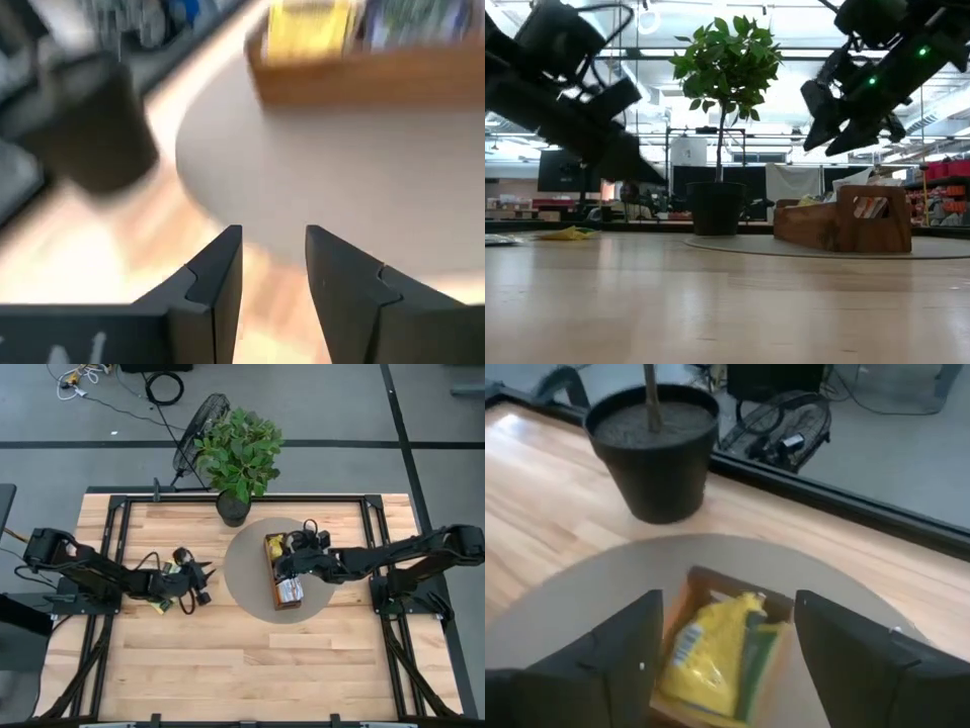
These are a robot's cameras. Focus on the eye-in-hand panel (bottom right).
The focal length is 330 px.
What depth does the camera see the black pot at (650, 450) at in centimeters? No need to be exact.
It's roughly 25 centimeters from the lens.
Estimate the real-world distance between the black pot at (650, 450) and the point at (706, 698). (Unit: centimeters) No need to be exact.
Close to 18 centimeters.
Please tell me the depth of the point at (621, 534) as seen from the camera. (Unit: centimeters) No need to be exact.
It's about 32 centimeters away.
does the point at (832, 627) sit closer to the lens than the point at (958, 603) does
yes
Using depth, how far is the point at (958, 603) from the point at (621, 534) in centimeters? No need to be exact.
It's about 30 centimeters.
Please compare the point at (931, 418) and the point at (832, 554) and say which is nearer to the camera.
Closer: the point at (832, 554)
